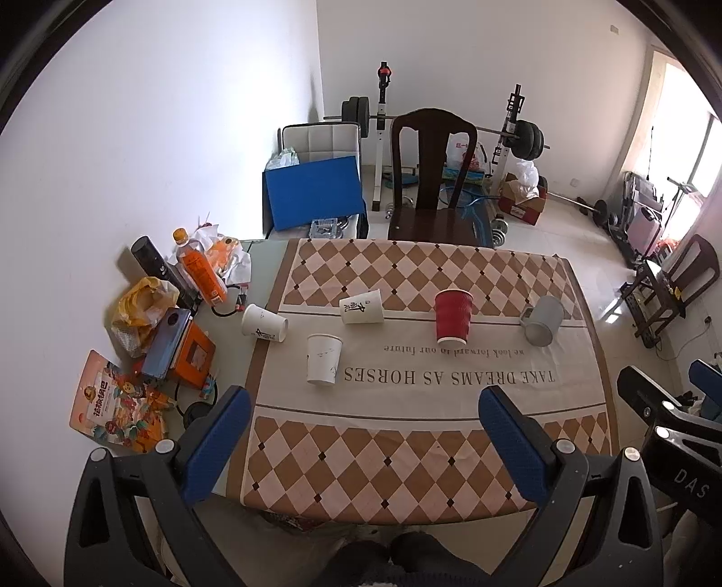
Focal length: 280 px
camera distance: the spot at pixel <511, 442> less than the spot at pixel <266, 302>? (yes/no)
Yes
camera distance: the spot at pixel <335, 110> less than the spot at pixel <479, 448>? (yes/no)
No
camera distance: the spot at pixel <388, 181> less than the spot at pixel <544, 309>? (yes/no)
No
Compute the depth of the spot at pixel <394, 172> in camera coordinates.
1254 millimeters
Now find how far the spot at pixel <544, 309> is from the spot at pixel <511, 442>.
597 millimeters
What's the 3D distance the spot at pixel <335, 110> to the spot at pixel <479, 448>?
2455 millimeters
For the log: distance between the spot at pixel <388, 181> and the spot at pixel <266, 302>?
1995 millimeters
